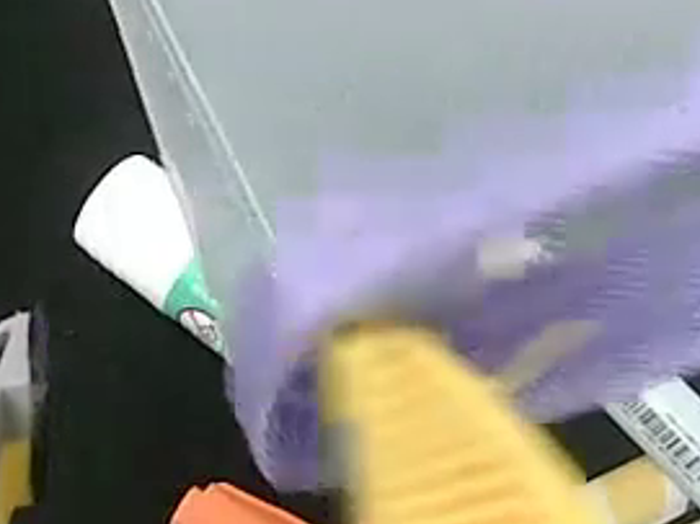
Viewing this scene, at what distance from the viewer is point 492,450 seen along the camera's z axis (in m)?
0.104

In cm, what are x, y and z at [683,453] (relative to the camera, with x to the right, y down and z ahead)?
(5.2, 2.9, 20.1)

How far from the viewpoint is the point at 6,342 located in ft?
0.396

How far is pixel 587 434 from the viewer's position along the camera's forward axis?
210 millimetres

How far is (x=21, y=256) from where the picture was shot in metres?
0.207

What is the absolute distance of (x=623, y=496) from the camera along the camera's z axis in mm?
199

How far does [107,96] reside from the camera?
0.741 feet

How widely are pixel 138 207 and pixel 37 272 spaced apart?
3.2cm

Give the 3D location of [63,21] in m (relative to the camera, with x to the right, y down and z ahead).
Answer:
(-0.058, -0.049, 0.233)

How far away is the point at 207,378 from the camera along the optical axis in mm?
206

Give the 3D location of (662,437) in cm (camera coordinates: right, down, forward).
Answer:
(4.9, 2.7, 20.2)

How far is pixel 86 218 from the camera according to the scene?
0.189 meters

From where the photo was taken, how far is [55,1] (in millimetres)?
235
